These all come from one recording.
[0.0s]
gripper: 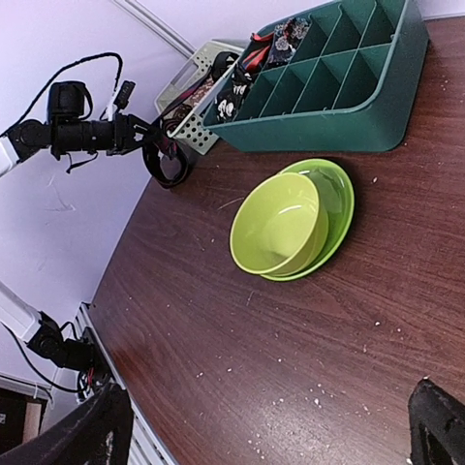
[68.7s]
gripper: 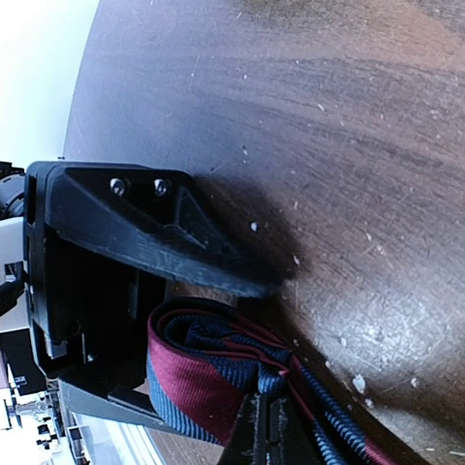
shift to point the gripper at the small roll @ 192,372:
2.2 centimetres to the left; 1.4 centimetres up
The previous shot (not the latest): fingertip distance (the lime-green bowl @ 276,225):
29.4 centimetres
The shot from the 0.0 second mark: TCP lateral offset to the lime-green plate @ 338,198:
7.7 centimetres to the right
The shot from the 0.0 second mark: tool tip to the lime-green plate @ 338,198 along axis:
26.5 centimetres
